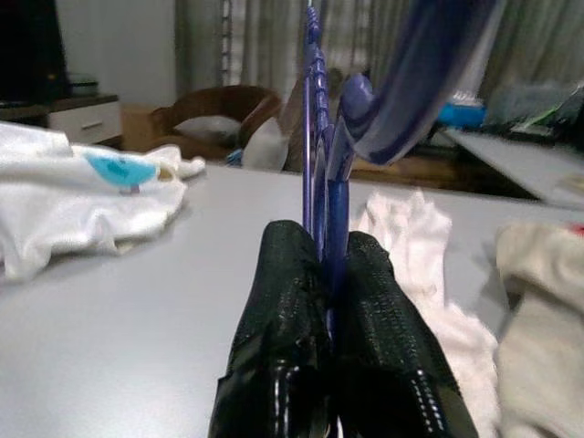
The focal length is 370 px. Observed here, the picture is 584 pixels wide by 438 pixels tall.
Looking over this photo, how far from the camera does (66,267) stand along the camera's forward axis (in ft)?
1.191

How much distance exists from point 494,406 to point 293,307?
0.781 ft

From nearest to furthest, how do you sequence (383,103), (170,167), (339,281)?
(383,103) → (339,281) → (170,167)

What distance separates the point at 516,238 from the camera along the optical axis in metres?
0.417

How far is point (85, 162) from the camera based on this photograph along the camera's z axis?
395 millimetres

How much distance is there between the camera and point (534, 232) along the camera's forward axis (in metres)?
0.397

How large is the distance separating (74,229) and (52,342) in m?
0.136

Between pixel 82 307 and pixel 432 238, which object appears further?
pixel 432 238

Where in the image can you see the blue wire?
(315,119)

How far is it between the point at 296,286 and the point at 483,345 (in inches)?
11.03

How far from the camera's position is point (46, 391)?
0.239m

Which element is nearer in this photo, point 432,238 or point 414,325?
point 414,325

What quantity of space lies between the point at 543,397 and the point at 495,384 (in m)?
0.028

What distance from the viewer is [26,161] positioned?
0.361 m

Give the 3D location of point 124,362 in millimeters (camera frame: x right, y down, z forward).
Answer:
(-119, 104, 265)

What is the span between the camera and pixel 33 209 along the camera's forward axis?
1.195 ft

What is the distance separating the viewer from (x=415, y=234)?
451mm

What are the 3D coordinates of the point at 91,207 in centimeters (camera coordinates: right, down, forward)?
(-21.6, -1.1, 40.3)
